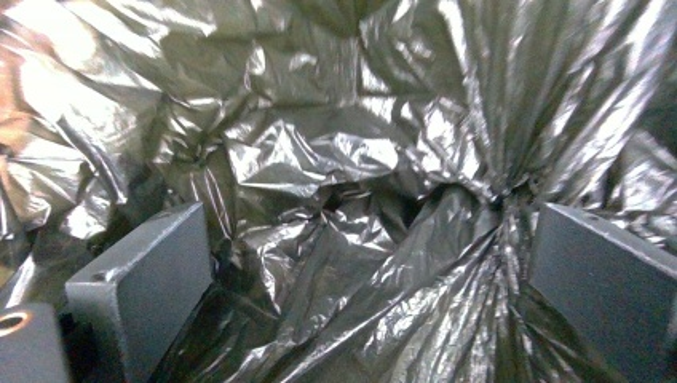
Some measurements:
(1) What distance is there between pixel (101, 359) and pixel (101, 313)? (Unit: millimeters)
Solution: Approx. 9 mm
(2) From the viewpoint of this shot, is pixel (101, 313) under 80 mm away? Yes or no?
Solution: Yes
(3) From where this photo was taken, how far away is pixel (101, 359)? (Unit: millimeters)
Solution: Approx. 59 mm
